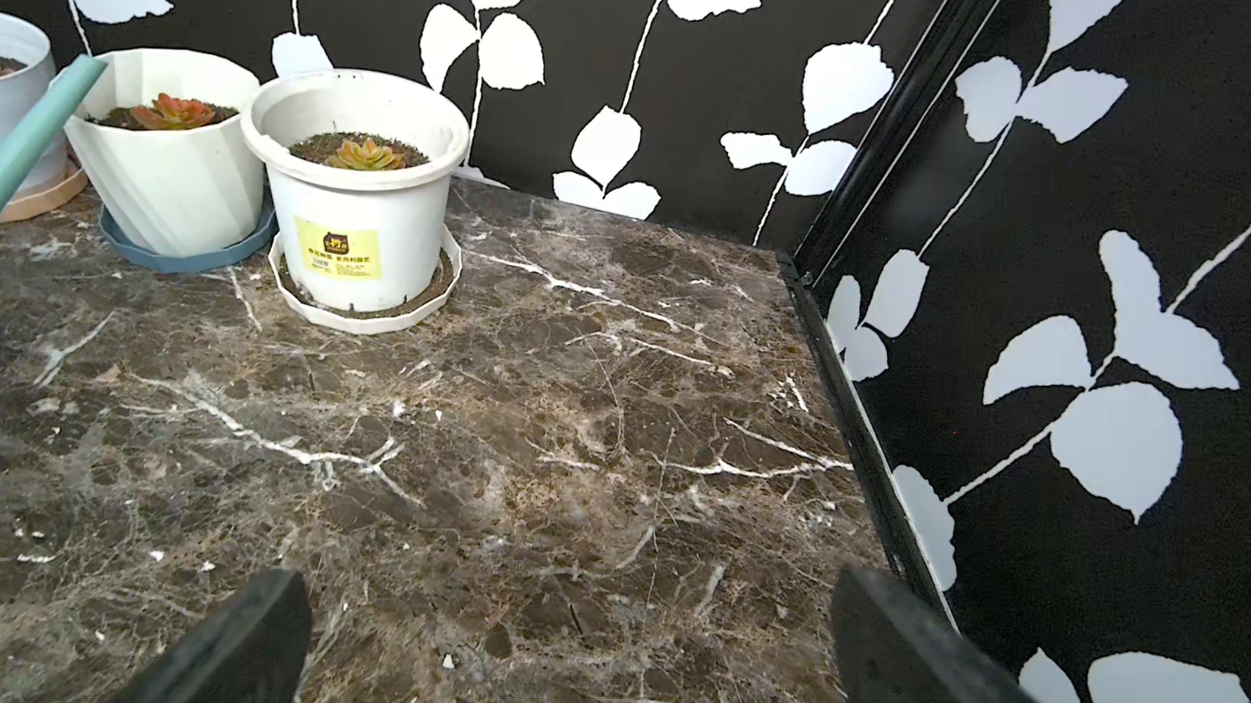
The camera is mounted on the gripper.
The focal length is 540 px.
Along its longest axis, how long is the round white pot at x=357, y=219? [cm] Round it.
19 centimetres
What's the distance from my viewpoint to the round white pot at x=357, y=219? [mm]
405 millimetres
